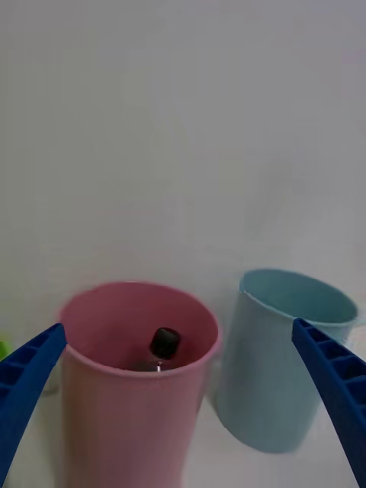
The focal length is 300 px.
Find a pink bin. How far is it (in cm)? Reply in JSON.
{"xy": [130, 404], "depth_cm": 24.2}
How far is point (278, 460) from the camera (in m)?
0.41
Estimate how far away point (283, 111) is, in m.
0.45
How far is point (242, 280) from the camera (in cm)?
43.1
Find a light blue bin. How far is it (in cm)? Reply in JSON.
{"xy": [287, 359], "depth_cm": 37.0}
